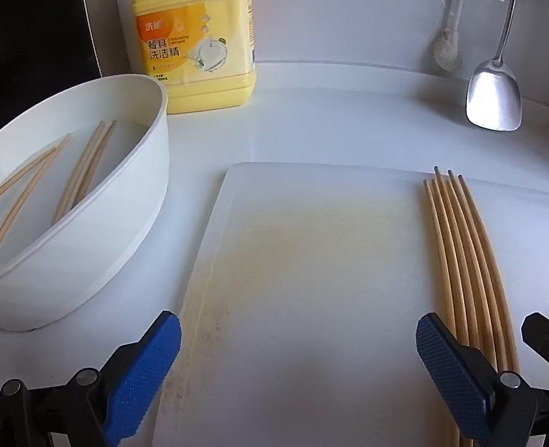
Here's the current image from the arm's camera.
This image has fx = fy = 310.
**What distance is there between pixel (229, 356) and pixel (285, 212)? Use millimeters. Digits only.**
109

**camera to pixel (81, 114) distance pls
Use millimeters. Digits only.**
303

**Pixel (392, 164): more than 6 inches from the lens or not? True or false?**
True.

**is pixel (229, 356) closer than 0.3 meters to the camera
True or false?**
True.

